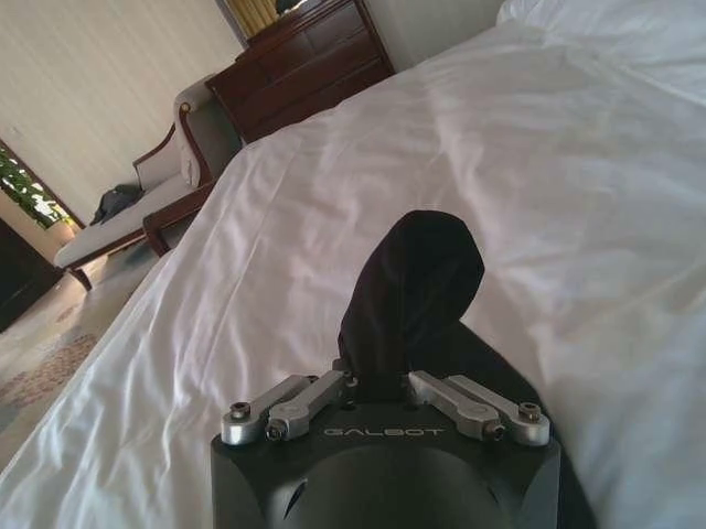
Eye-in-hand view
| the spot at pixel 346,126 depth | 114.0 centimeters |
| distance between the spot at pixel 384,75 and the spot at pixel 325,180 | 214.8 centimeters |
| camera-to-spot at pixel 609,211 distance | 44.3 centimeters |
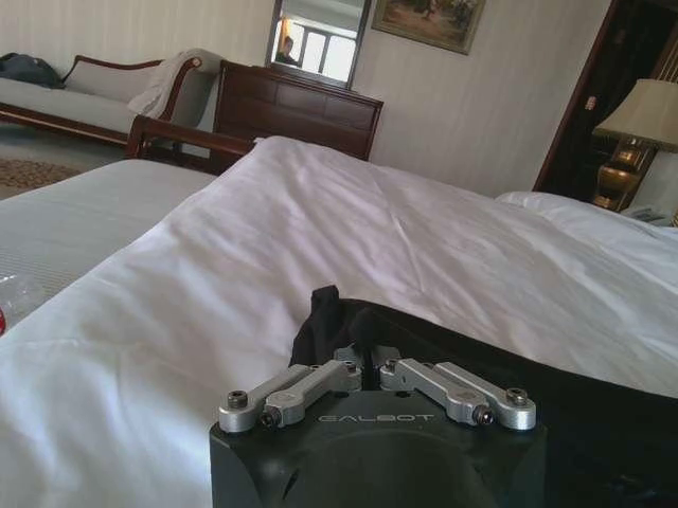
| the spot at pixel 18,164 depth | 242.3 centimeters |
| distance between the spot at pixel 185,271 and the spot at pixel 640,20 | 399.0 centimeters |
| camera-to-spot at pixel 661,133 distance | 219.4 centimeters |
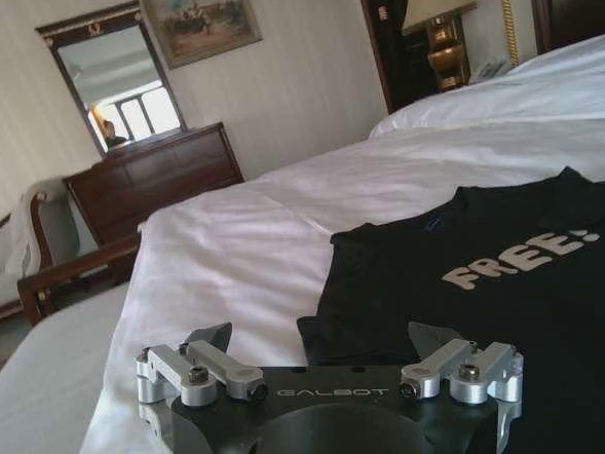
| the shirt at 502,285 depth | 41.2 centimeters |
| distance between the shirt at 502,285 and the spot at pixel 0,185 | 362.2 centimeters |
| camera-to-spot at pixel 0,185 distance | 302.0 centimeters |
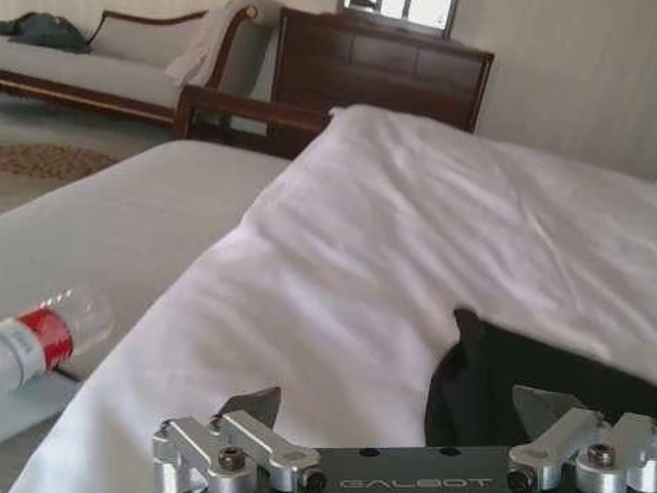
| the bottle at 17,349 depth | 52.2 centimeters |
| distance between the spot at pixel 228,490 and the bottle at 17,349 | 48.0 centimeters |
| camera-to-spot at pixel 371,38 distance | 301.6 centimeters |
